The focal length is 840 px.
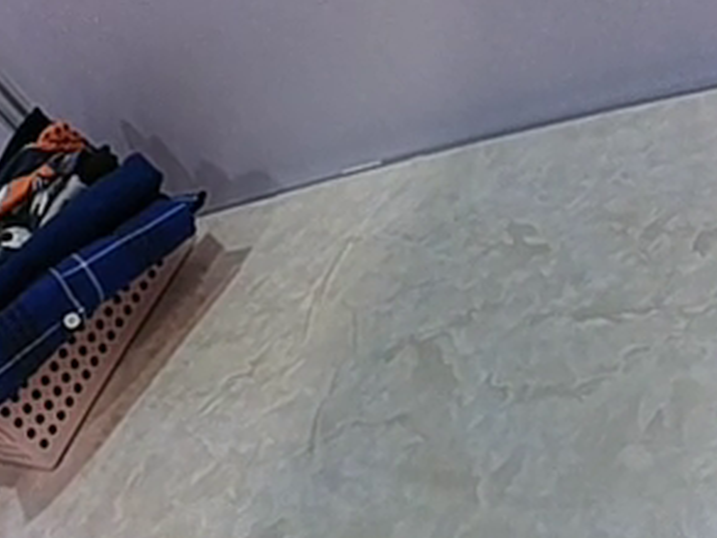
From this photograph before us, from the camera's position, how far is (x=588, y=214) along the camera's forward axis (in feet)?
1.63

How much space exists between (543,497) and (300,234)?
1.263ft

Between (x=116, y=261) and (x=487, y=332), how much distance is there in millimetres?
328

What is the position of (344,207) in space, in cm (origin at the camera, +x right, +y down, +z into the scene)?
(-1.1, -5.1, 69.5)

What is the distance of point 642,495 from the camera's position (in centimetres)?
34.1

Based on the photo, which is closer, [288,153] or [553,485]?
[553,485]

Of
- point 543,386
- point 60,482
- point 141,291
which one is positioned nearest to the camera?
point 543,386

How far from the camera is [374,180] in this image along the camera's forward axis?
2.281 feet

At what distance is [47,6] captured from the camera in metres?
0.77

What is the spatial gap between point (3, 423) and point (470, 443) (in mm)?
432

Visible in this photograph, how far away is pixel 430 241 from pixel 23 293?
320 mm

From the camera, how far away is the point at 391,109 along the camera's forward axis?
0.68 metres

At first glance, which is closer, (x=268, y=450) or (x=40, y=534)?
(x=268, y=450)

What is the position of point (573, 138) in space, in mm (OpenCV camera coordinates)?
(148, -91, 563)

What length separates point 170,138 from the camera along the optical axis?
0.85 meters

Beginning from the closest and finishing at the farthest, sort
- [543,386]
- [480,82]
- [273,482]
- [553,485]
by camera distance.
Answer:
[553,485] → [543,386] → [273,482] → [480,82]

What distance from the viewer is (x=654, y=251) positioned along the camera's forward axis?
44.0 cm

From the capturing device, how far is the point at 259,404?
0.57 metres

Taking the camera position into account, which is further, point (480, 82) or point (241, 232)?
point (241, 232)

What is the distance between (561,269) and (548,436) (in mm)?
117

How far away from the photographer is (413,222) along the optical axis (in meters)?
0.61

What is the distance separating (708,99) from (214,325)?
0.42m

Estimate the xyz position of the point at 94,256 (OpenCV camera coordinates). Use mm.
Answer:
(-213, -11, 655)
